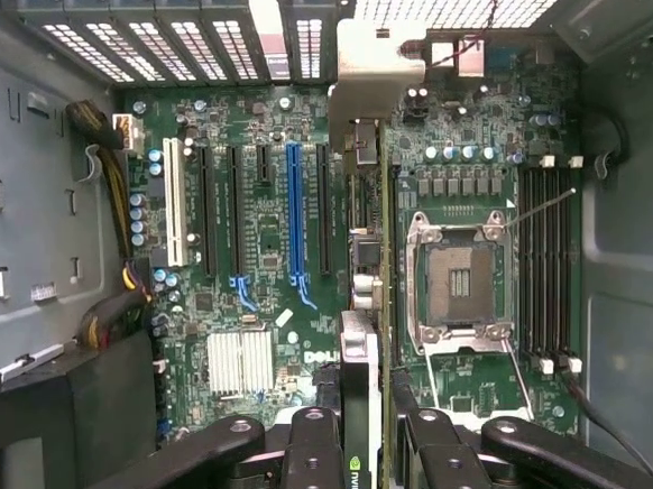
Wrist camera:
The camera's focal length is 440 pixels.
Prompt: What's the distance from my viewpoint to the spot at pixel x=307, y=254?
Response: Roughly 312 millimetres

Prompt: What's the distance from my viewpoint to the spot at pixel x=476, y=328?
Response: Roughly 315 millimetres

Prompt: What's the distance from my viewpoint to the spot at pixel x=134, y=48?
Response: Roughly 242 millimetres

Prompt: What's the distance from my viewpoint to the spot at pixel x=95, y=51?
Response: Roughly 244 millimetres

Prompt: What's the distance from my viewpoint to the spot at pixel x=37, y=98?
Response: Roughly 224 millimetres

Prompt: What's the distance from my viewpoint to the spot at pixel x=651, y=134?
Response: Roughly 251 millimetres

